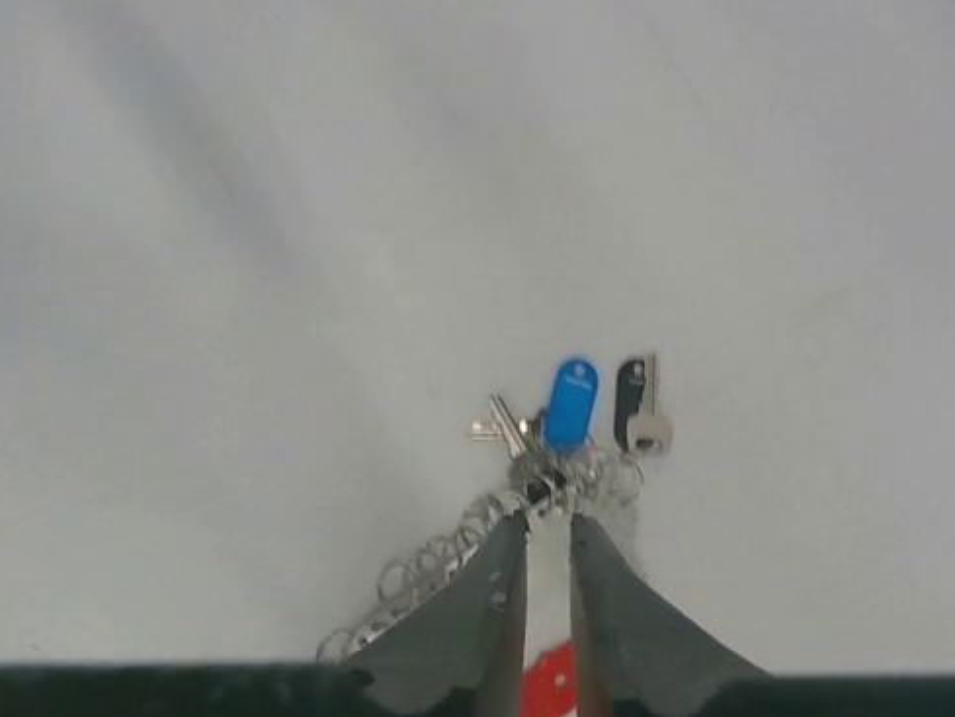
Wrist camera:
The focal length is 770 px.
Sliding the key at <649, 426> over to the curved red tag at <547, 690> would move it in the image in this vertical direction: down.
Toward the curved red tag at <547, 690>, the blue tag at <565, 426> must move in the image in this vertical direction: down.
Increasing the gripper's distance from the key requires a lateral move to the left.
